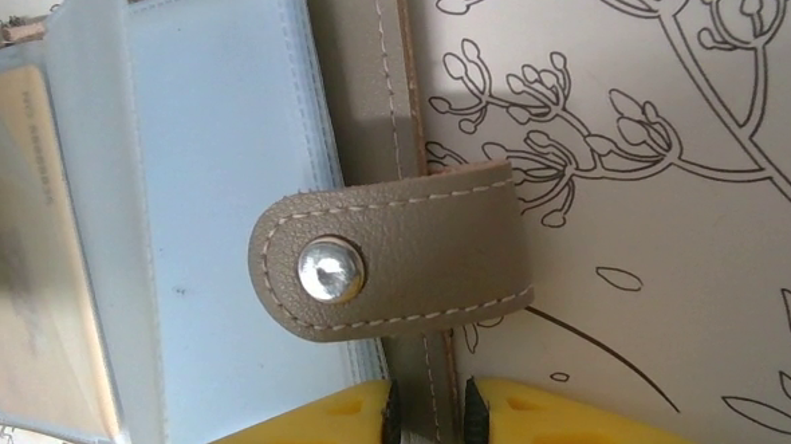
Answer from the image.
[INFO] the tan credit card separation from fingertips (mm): 99
